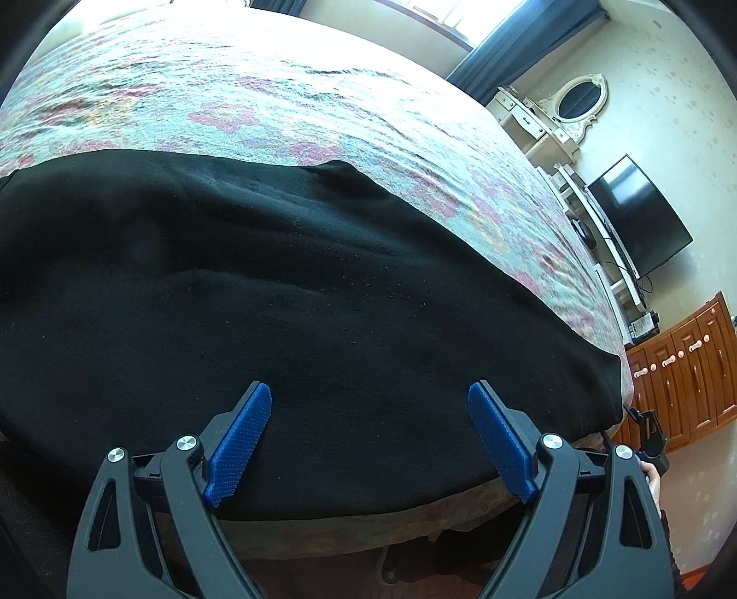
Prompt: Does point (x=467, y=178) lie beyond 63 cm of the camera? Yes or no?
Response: no

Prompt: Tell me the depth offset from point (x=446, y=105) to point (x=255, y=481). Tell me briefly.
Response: Just about -64.5 cm.

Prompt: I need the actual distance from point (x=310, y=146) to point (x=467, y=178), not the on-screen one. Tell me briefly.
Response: Close to 29.6 cm.

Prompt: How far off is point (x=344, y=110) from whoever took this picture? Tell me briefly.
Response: Point (x=344, y=110) sits about 34.4 cm away.

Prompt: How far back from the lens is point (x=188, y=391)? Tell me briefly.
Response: 9.9 cm.

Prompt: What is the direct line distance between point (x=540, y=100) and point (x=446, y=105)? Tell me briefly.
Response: Around 295.0 cm.

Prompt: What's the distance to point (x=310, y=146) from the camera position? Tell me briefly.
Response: About 25.4 cm.

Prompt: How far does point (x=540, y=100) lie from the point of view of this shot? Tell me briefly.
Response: Somewhere near 221.5 cm.

